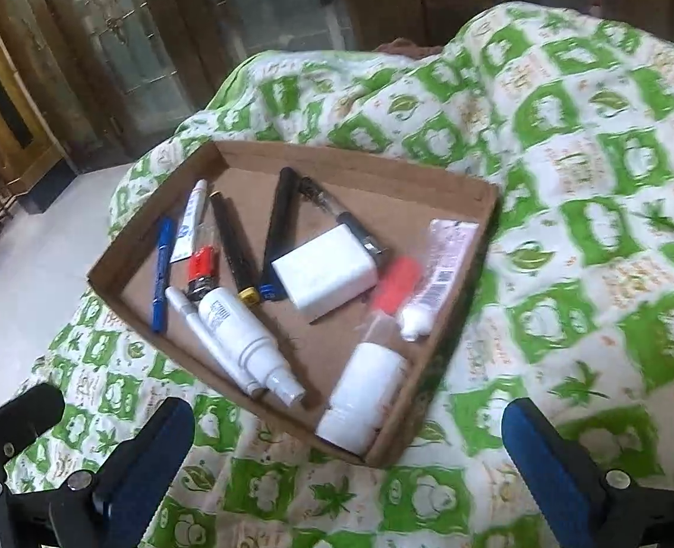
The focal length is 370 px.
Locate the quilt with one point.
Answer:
(646, 249)

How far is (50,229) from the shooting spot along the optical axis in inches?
69.48

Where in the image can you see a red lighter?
[199, 267]

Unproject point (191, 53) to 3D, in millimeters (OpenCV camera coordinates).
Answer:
(-584, -886, 1192)

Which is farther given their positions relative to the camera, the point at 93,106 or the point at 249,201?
the point at 93,106

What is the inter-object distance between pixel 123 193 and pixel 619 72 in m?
0.535

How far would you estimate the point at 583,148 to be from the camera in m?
0.154

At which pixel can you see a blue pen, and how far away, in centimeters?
[163, 272], 30.6 centimeters

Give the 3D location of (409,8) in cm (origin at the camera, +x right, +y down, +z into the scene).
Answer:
(19.4, -75.1, 81.9)

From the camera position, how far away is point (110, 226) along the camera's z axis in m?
0.471

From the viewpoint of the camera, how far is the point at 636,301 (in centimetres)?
12.2

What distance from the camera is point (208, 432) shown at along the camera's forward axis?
0.713 ft

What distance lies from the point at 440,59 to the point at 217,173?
0.263 meters

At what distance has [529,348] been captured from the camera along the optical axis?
0.154 m

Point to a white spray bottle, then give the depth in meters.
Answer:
(247,334), 0.219 meters

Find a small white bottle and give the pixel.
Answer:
[365, 397]

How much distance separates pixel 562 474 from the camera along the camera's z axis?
6.2cm

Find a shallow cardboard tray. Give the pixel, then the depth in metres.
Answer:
(422,367), 0.177 metres

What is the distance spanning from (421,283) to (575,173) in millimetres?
115

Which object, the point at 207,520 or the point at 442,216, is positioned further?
the point at 442,216

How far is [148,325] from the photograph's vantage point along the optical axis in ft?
0.918

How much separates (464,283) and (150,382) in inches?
9.17

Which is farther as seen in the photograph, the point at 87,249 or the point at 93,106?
the point at 93,106
